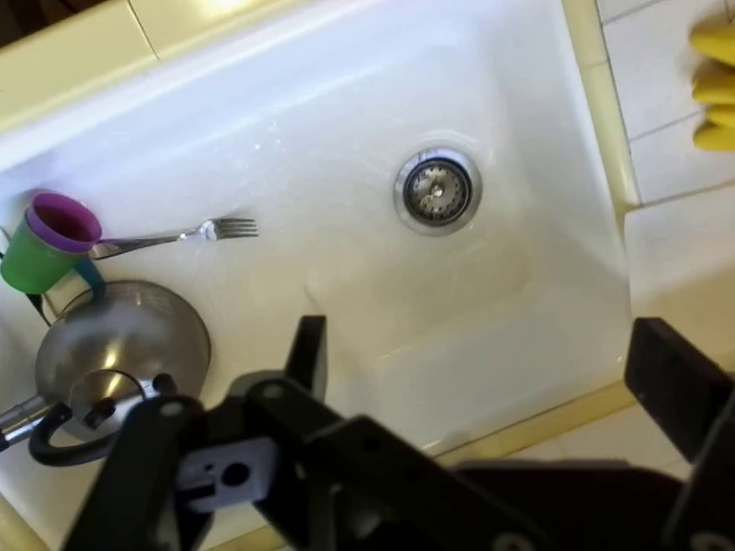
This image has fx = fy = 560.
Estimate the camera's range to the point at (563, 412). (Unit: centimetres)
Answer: About 62.8 cm.
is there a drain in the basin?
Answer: yes, there is
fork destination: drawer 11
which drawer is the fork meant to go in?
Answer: the fork should go in drawer 11.
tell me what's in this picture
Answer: a robot gripper is over a white sink holding a fork, a purple and a green cup and a shiny rounded kettle-like item, with yellow rubber glove fingers at the edge.
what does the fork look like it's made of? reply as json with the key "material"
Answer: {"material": "metal"}
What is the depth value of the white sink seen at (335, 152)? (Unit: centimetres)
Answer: About 66.6 cm.
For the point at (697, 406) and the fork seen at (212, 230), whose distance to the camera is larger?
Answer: The fork seen at (212, 230).
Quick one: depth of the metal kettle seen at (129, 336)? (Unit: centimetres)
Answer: About 62.3 cm.
